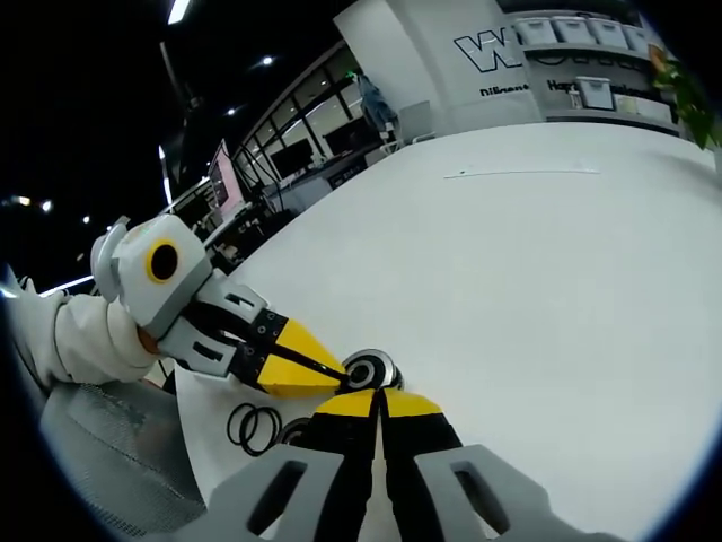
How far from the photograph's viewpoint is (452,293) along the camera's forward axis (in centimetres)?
18.4

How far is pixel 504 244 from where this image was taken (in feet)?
0.650

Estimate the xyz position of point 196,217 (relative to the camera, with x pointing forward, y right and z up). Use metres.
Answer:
(2.876, -2.679, 0.926)

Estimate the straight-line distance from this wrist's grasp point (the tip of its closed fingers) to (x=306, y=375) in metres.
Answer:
0.042

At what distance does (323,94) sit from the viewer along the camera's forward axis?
120.57 inches

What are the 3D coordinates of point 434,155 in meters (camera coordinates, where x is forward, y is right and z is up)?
(0.619, 0.186, 0.358)

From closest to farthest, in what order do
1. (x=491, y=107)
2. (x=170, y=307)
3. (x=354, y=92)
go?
(x=170, y=307)
(x=491, y=107)
(x=354, y=92)

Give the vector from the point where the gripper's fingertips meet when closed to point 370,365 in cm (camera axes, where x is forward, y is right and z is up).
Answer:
(1.1, -0.5, 0.9)

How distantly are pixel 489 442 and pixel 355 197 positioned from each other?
560mm

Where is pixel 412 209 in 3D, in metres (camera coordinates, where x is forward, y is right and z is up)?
(0.353, 0.063, 0.104)

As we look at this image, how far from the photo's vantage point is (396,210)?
37.4 cm

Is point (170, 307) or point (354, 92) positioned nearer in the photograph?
point (170, 307)

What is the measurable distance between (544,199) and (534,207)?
0.99 inches

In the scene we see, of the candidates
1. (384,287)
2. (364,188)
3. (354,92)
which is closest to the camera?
(384,287)

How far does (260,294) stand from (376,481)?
33.2 cm

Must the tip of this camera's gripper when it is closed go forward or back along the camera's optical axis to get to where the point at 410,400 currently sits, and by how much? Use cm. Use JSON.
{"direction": "back", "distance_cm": 3.3}

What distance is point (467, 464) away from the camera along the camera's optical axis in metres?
0.048

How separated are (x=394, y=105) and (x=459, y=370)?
2.572 m

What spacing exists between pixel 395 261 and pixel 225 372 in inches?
7.75

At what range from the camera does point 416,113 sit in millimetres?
1864

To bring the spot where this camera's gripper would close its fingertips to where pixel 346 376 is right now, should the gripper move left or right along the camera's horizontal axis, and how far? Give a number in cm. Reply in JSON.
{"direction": "left", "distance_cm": 1.9}

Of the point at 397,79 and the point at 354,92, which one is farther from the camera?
the point at 354,92

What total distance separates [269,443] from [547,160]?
53.7cm

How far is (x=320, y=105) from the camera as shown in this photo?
324.0cm

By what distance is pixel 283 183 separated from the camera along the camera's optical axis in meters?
2.614

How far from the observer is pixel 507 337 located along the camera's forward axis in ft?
0.431
